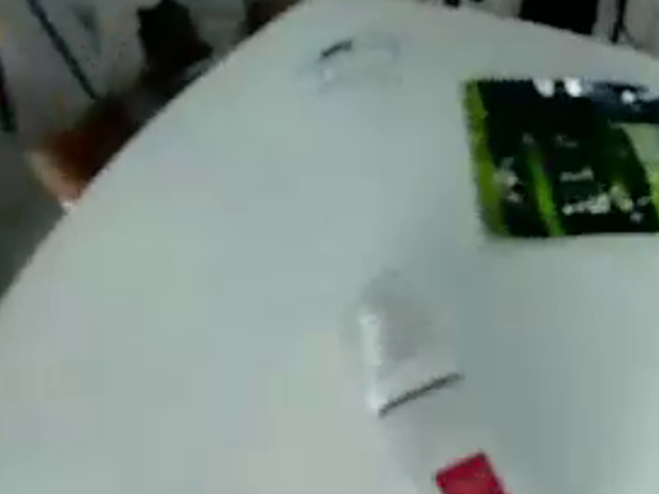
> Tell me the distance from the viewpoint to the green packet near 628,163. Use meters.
Maybe 0.200 meters.
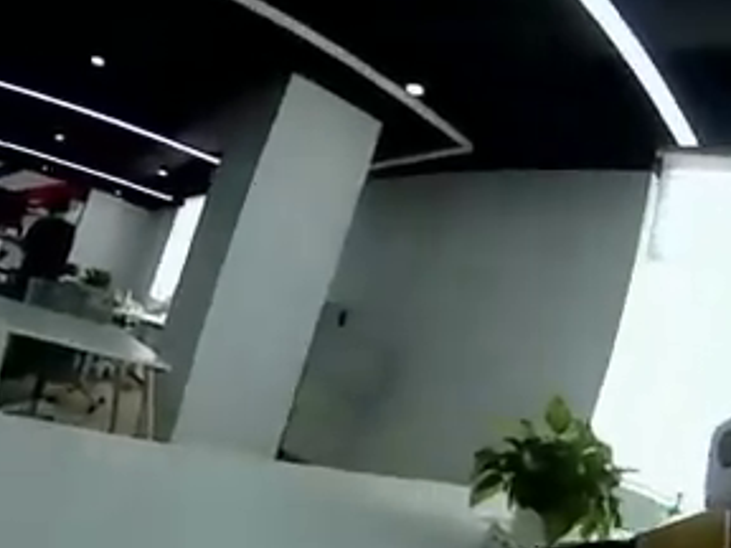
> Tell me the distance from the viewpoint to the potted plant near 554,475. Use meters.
Maybe 1.050 meters.
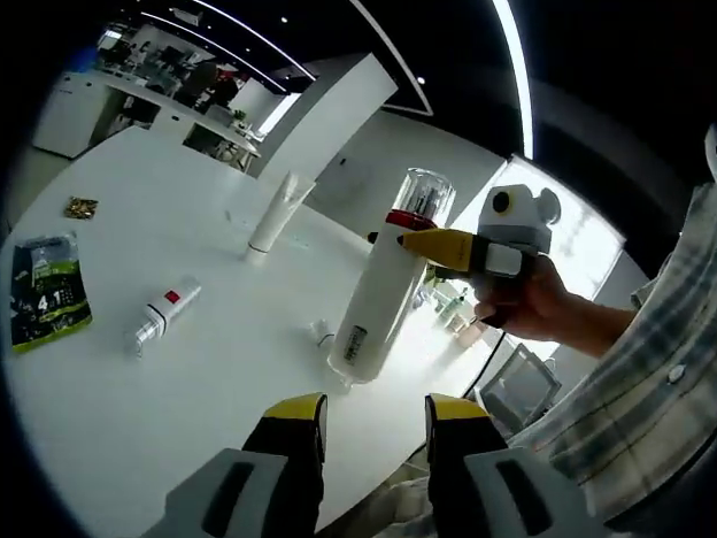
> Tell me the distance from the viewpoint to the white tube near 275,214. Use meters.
Maybe 0.390 meters.
